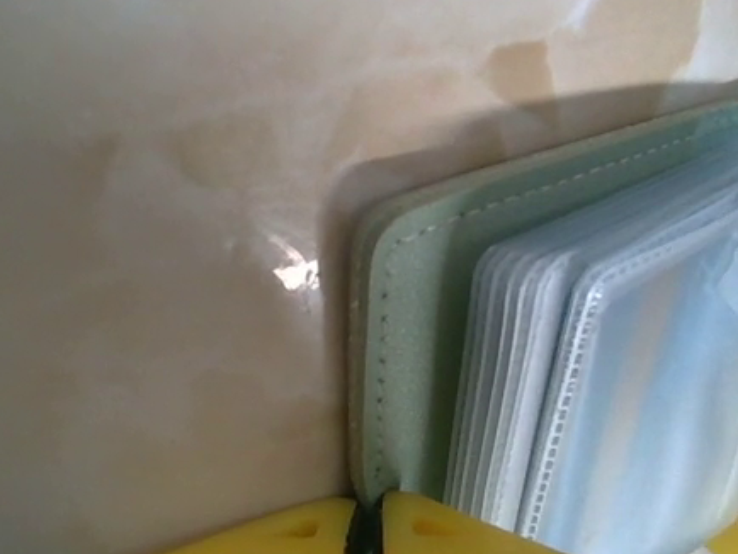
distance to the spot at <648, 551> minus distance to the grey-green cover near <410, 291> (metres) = 0.04
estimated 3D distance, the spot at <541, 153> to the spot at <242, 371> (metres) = 0.04
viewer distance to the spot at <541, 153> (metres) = 0.08
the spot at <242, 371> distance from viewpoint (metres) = 0.07
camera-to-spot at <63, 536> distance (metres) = 0.07
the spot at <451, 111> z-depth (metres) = 0.07
